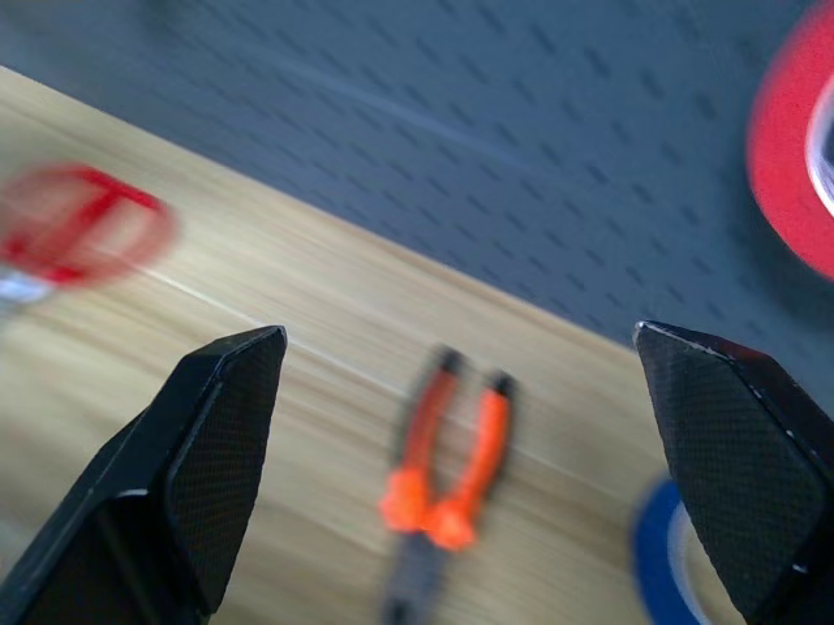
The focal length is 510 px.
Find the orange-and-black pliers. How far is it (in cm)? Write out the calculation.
Location: (438, 527)
Edge pixels: (390, 477), (482, 508)
Size in the image = sqrt((482 - 390)^2 + (508 - 477)^2) = 97 px
Real size ≈ 4.8 cm
Distance = focal length * real size / size in the image = 510 * 4.8 / 97 = 25.2 cm
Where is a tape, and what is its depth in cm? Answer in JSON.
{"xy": [789, 146], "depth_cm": 18.5}
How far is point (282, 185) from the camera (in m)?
0.356
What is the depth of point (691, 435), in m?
0.083
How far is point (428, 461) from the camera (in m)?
0.262
